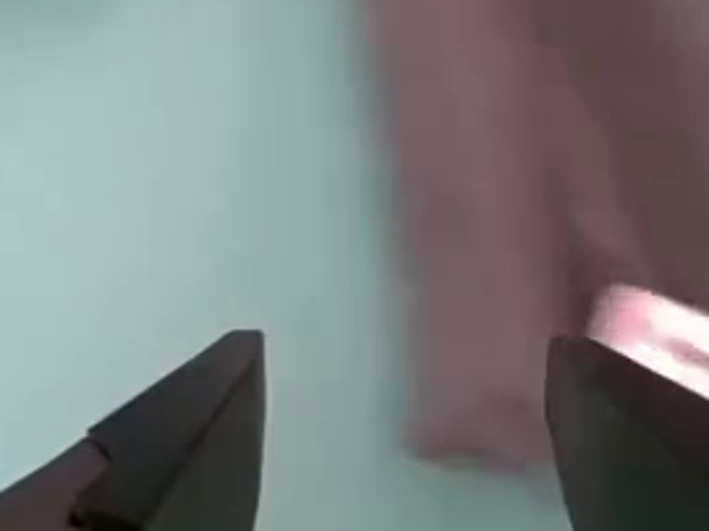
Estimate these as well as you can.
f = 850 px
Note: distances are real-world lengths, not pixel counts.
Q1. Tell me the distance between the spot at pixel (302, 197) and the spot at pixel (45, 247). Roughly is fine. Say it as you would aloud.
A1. seven centimetres

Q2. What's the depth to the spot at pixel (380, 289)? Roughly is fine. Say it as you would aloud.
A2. twenty-one centimetres

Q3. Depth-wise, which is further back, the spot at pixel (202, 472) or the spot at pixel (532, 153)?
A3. the spot at pixel (532, 153)

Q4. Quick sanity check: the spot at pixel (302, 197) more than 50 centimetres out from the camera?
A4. no

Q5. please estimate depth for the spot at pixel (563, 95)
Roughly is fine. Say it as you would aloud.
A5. twenty-two centimetres

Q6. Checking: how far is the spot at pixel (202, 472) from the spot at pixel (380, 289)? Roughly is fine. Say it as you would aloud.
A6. fourteen centimetres

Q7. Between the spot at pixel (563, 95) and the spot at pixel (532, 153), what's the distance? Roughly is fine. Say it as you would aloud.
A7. two centimetres

